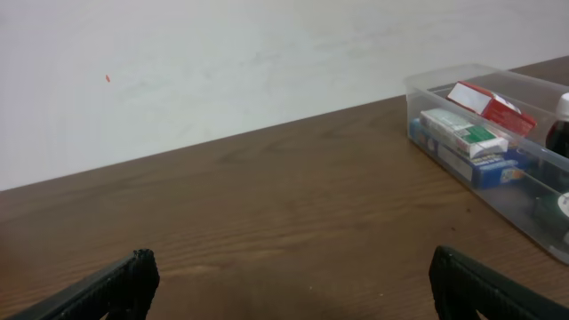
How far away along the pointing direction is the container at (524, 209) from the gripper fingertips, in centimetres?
16.9 cm from the fingertips.
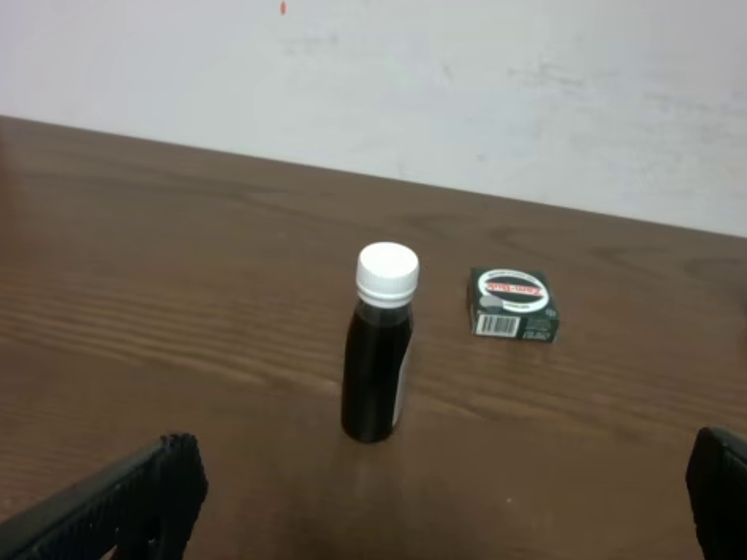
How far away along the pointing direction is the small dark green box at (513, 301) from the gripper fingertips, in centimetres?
26.8 cm from the fingertips.
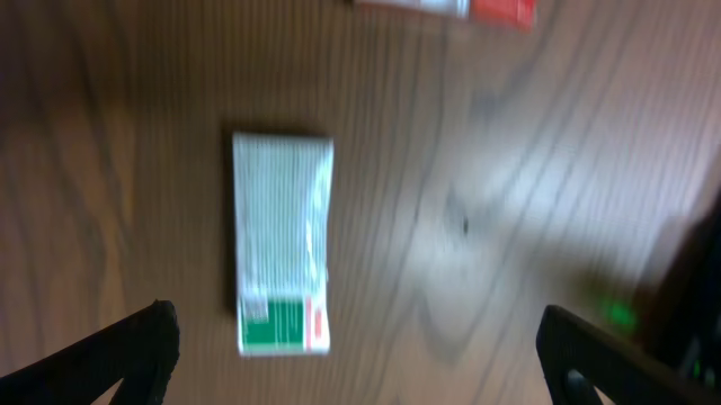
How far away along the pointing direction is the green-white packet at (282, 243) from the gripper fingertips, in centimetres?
9.0 cm from the fingertips.
